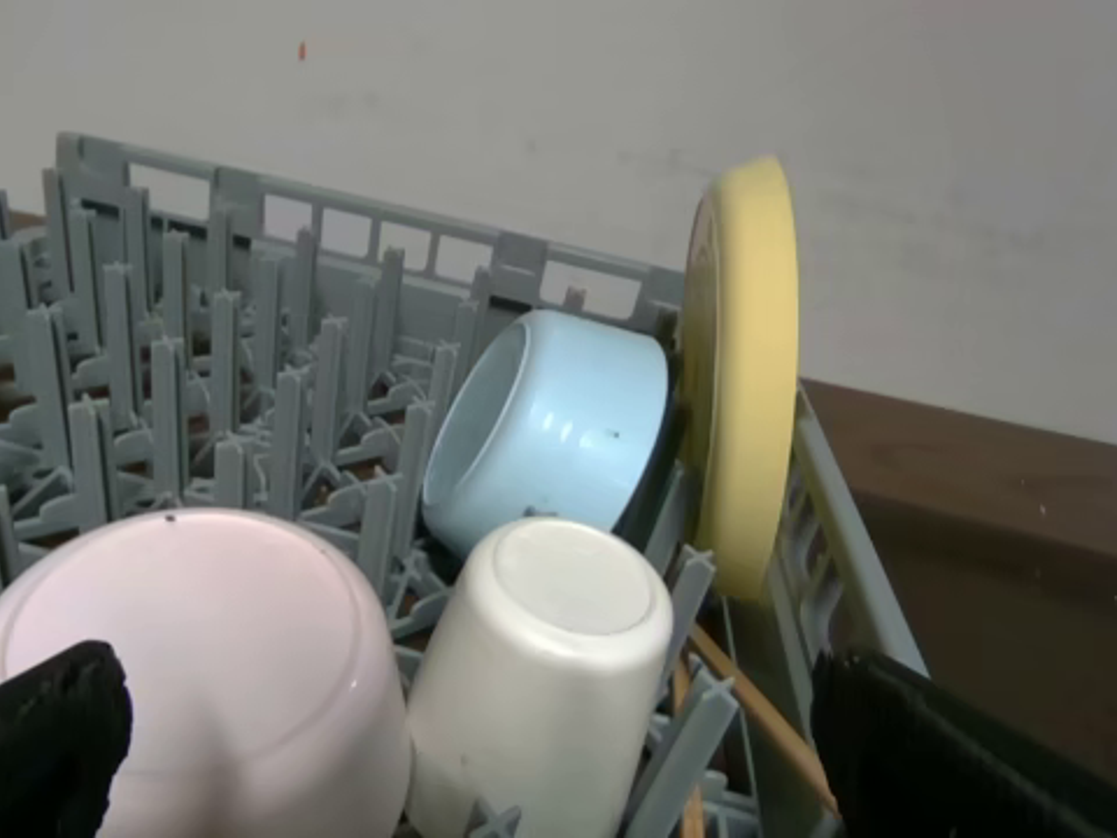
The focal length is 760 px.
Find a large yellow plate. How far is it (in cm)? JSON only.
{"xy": [736, 387], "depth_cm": 24.3}
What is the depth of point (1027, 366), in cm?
58.8
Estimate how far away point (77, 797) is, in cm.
8.8
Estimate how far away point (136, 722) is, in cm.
15.7
